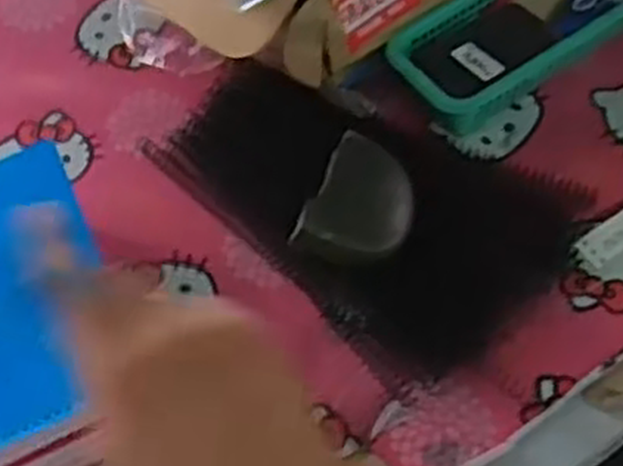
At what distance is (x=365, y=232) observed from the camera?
616 mm

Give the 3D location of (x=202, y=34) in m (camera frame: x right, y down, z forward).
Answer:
(-0.078, -0.142, 0.703)

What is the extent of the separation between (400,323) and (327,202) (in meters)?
0.09

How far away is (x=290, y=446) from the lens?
34.7 cm

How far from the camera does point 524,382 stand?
59.2 centimetres

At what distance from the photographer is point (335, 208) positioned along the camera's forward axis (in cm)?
62.5

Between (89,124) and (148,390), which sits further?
(89,124)

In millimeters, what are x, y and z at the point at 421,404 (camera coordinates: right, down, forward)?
(67, 105, 590)

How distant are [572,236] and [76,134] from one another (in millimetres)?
367

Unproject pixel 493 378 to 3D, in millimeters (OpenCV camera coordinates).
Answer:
(112, 90, 595)

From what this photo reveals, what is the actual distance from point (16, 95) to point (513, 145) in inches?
14.94

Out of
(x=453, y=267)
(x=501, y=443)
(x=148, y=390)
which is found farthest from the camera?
(x=453, y=267)

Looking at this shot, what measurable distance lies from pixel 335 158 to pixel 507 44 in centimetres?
15.3

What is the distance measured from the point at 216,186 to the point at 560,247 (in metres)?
0.24

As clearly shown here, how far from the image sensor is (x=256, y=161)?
2.258ft

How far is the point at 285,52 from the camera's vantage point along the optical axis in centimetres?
67.2

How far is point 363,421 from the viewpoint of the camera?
58.5 centimetres

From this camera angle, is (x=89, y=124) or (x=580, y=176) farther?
(x=89, y=124)

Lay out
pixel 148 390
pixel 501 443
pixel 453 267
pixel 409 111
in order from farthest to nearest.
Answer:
1. pixel 409 111
2. pixel 453 267
3. pixel 501 443
4. pixel 148 390

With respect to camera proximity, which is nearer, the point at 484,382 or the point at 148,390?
the point at 148,390

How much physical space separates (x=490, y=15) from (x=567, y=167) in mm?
129

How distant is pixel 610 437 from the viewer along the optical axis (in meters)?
0.57

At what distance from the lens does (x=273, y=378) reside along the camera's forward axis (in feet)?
1.15
